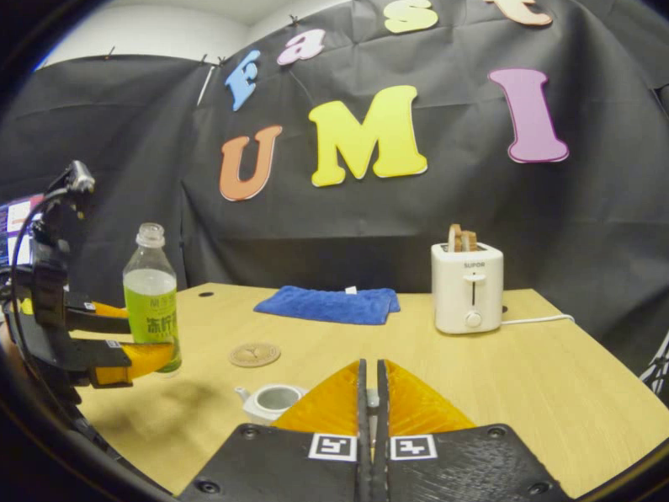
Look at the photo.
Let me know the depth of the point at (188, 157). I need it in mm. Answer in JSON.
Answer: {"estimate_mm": 1134}
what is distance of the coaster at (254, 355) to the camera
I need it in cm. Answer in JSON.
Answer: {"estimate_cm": 40.1}
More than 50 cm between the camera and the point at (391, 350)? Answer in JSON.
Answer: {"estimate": false}
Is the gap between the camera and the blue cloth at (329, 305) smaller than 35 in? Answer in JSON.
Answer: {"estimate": true}
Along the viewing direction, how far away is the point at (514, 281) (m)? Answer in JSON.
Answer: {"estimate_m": 0.564}
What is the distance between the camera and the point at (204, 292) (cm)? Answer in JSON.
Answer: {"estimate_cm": 84.7}
